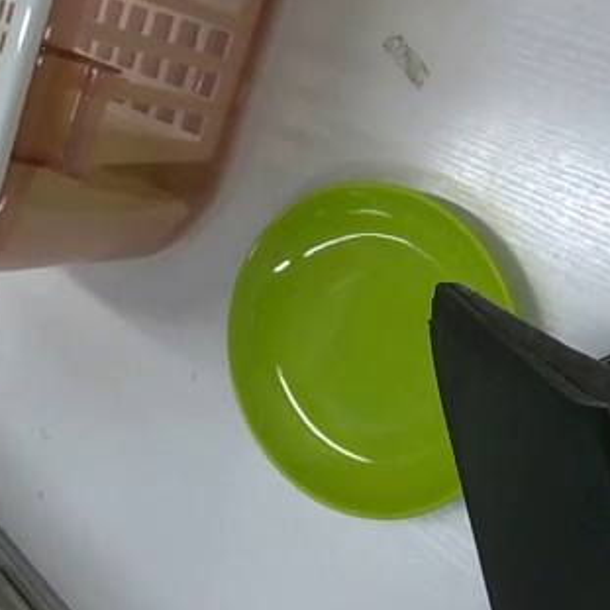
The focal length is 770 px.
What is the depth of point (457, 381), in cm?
12.9
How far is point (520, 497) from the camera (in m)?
0.101
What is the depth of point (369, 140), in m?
0.373
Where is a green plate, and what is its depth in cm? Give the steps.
Position in the image: (330, 359)
Opposite edges: (316, 497), (405, 188)
Size in pixels = √((405 - 316)² + (497 - 188)²) = 322 px
Actual size ≈ 15.0 cm
Depth = focal length × actual size / size in pixels = 770 × 15.0 / 322 = 35.9 cm
